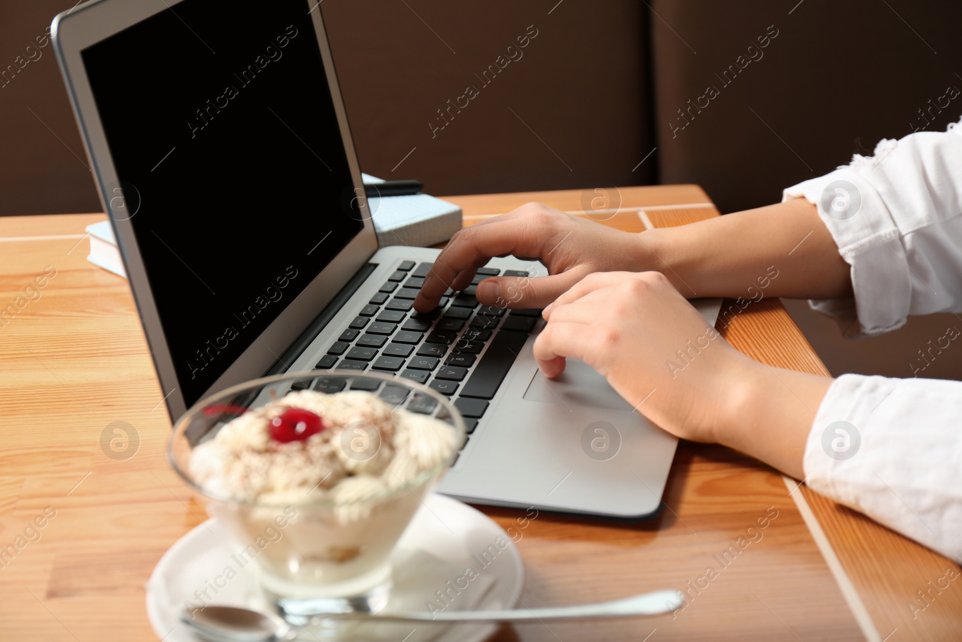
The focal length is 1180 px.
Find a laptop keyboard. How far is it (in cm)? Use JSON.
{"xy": [430, 343], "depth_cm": 66.0}
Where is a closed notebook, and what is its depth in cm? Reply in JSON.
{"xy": [412, 218], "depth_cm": 81.3}
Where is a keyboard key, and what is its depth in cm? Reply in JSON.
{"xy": [493, 365], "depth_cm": 63.2}
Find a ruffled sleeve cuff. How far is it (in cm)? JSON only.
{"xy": [861, 251], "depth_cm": 71.2}
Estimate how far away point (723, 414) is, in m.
0.560
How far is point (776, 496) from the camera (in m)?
0.548
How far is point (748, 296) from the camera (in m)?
0.711
